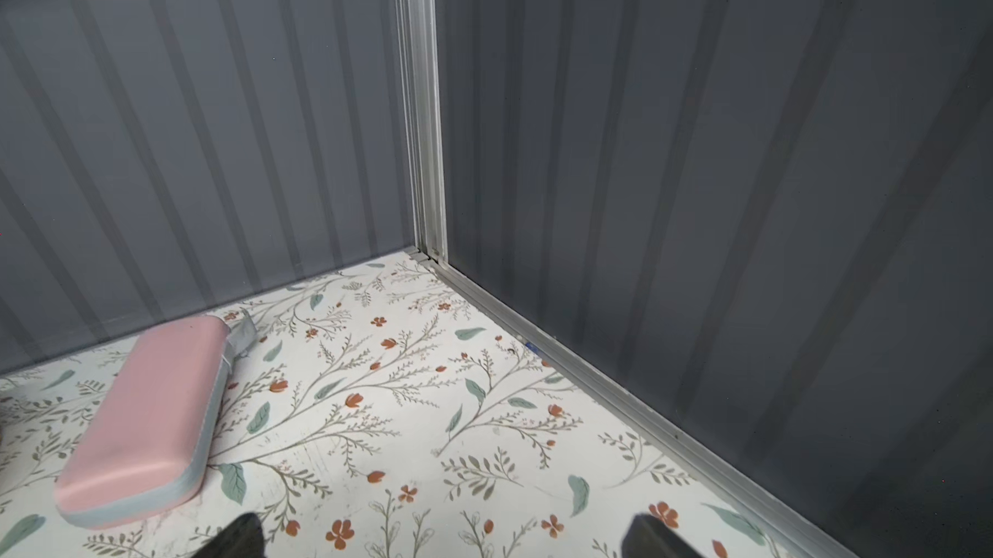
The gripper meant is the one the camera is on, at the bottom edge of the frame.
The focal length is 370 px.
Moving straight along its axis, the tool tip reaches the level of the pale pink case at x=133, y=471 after 0.10 metres.
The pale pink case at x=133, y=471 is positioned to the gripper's left.
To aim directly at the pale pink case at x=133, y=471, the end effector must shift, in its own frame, down.
